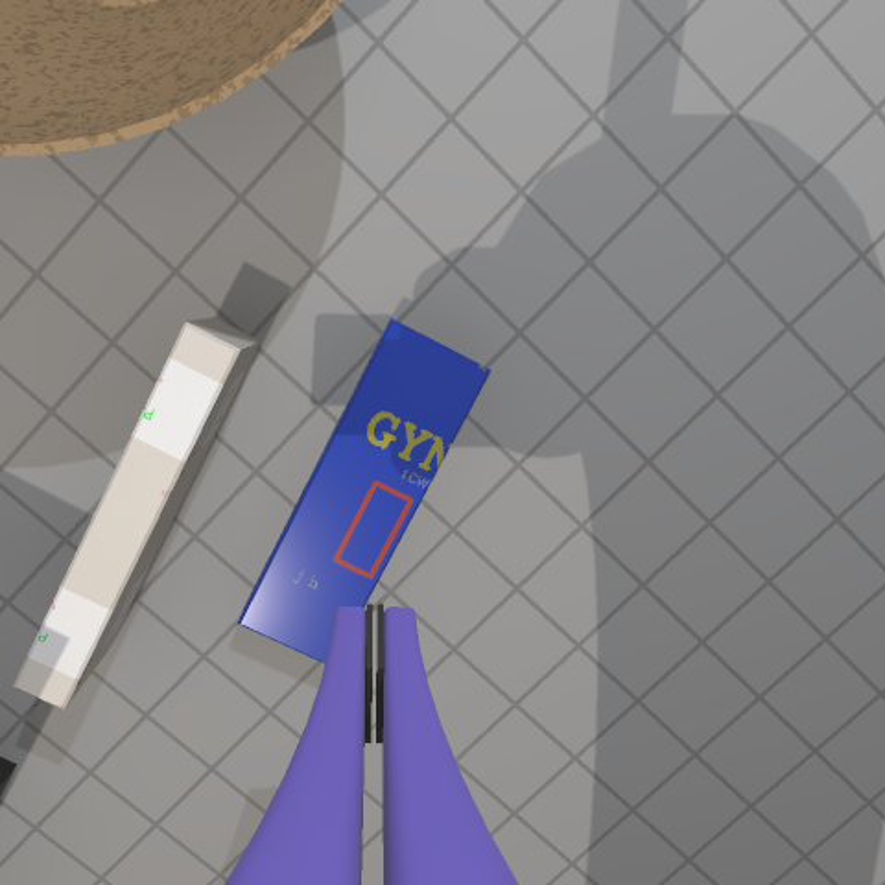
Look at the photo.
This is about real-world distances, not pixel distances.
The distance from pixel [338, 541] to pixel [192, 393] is 5.2 cm.
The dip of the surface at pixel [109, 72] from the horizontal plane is 56 degrees.
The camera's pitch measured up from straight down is 12 degrees.
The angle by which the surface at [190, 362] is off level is 0 degrees.
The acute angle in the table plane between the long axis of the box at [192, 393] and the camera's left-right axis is 61 degrees.
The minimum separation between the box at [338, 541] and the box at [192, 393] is 2.6 cm.
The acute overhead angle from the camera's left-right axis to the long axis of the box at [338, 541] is 62 degrees.
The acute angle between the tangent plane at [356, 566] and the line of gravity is 90 degrees.
